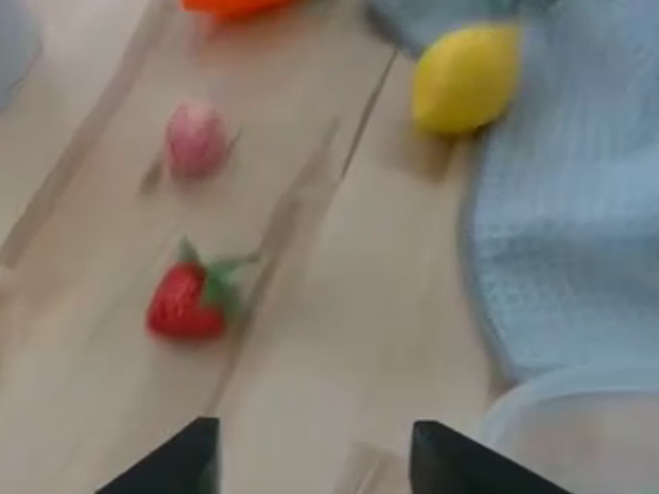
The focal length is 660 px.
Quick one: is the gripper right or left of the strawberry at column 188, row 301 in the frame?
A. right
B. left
A. right
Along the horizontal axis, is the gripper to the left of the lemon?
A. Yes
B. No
A. Yes
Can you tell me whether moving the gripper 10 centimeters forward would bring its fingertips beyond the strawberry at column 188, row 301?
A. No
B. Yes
A. No
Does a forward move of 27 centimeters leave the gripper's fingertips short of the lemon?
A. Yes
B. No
B. No
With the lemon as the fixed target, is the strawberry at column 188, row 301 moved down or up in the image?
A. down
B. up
B. up
